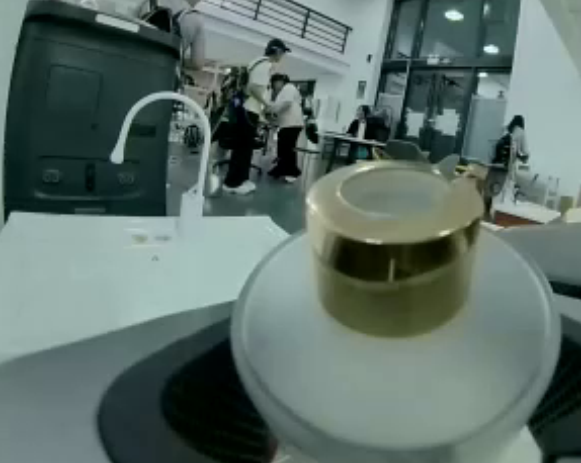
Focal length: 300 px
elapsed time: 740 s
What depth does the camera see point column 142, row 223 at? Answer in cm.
84
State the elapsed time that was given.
740 seconds
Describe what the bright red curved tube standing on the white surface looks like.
The curved tube is white, not red, and it bends over at the top like a hook.
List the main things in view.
In view are a shiny gold ring-shaped object on a frosted round piece, a white curved tube, a white tabletop, a large dark case, several people and a railing.
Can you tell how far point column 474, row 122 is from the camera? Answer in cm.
447
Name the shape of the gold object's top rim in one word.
Round
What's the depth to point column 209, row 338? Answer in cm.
10
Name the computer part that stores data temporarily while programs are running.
RAM (random-access memory)
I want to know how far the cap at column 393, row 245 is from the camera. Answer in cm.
7
